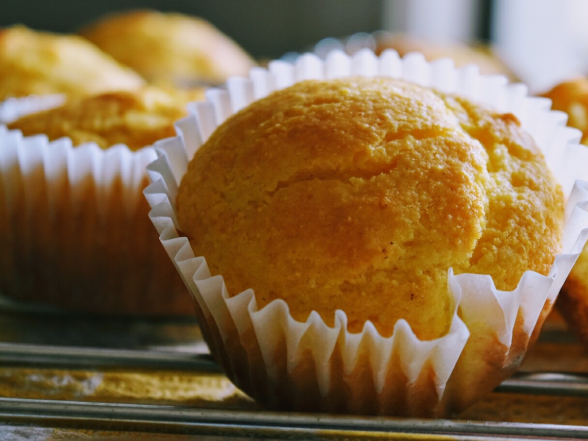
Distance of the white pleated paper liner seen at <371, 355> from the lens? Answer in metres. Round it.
0.17 m
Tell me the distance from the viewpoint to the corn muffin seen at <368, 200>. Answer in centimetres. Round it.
17 cm
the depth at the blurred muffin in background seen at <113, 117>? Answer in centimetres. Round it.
24 cm
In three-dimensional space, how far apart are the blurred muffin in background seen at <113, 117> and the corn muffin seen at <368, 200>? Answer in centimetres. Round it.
9 cm
